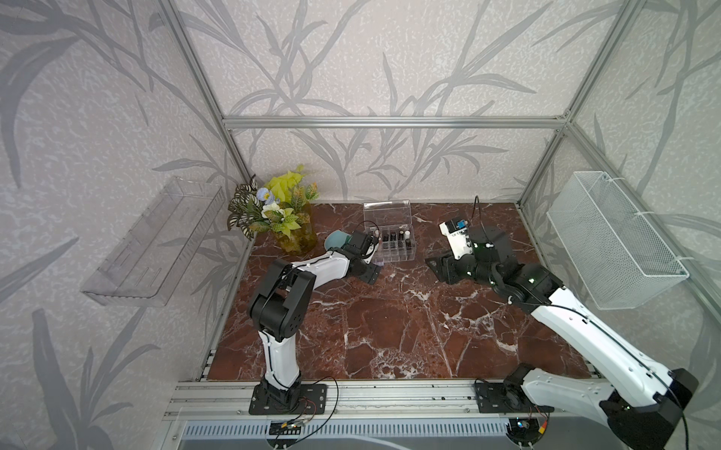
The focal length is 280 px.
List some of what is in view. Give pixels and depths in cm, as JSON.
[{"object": "artificial flowers in yellow vase", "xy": [281, 206], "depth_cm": 89.8}, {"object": "clear acrylic lipstick organizer", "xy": [394, 216], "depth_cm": 118.3}, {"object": "white wire mesh basket", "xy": [623, 264], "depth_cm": 62.2}, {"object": "aluminium front rail", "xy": [188, 398], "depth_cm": 76.7}]
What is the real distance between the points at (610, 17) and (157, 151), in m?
1.259
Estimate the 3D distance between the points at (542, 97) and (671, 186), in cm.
45.5
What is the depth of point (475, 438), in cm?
70.3
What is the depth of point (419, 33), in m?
0.784
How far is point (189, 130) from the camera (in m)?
0.834
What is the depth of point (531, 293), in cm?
47.2
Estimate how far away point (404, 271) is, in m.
1.012
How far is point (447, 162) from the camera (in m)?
1.126
